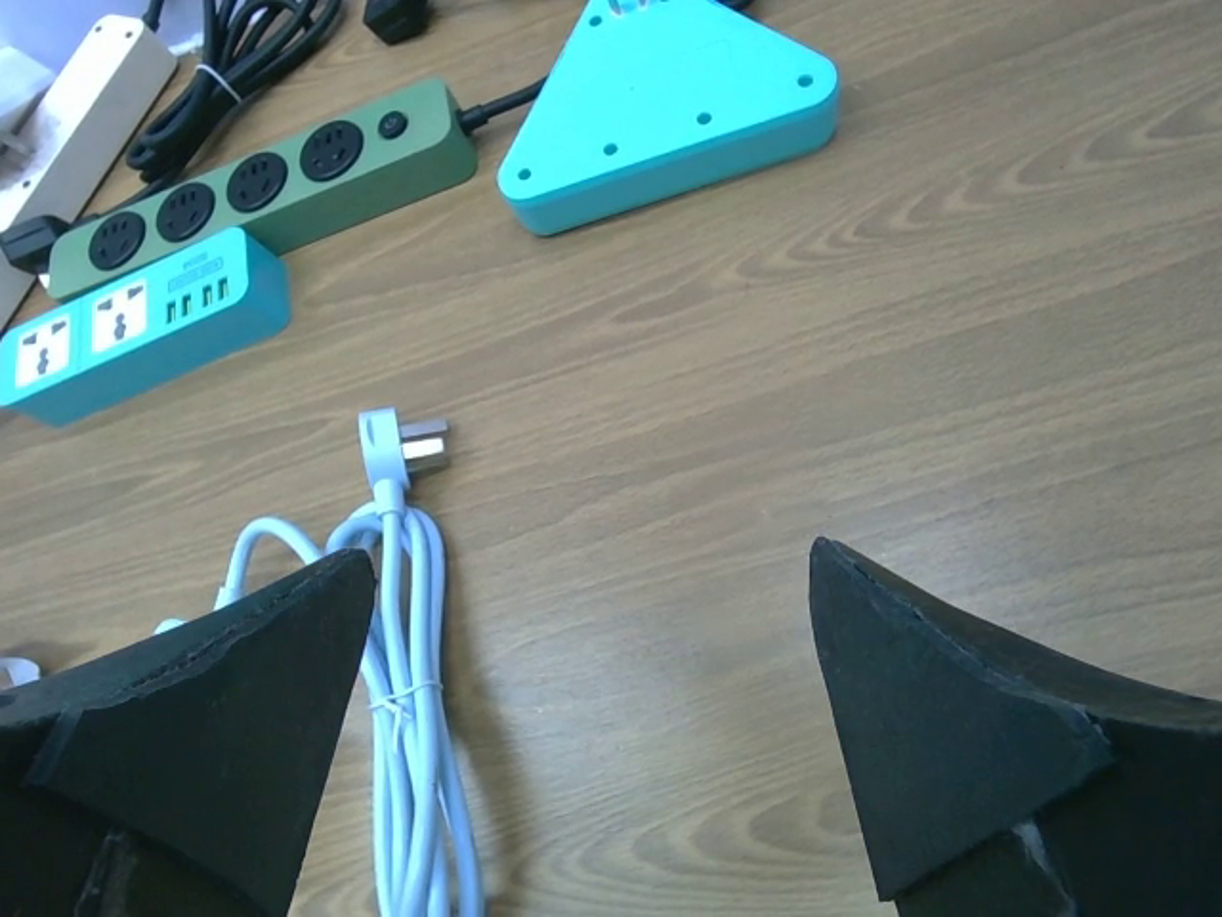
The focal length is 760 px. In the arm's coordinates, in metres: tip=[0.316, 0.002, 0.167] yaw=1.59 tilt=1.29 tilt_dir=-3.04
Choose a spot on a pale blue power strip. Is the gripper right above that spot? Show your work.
Pale blue power strip: pixel (214, 297)
Going straight down, the gripper lands at: (716, 666)
Gap right in the image ≈ -0.231 m
Gap up in the image ≈ 0.182 m
Image right, in the arm's axes = (cos(yaw), sin(yaw)) = (cos(1.59), sin(1.59)) = (-0.019, 1.000)
Image up, in the arm's axes = (-sin(yaw), cos(yaw)) = (-1.000, -0.019)
Move = gap right × image right + gap up × image up = -0.231 × (-0.019, 1.000) + 0.182 × (-1.000, -0.019) = (-0.178, -0.234) m
Target = tip + move = (0.316, 0.002) + (-0.178, -0.234) = (0.138, -0.232) m
Length of the move = √((-0.178)² + (-0.234)²) = 0.294 m
Lined up (within 0.02 m)? 0.294 ≥ 0.02, so no
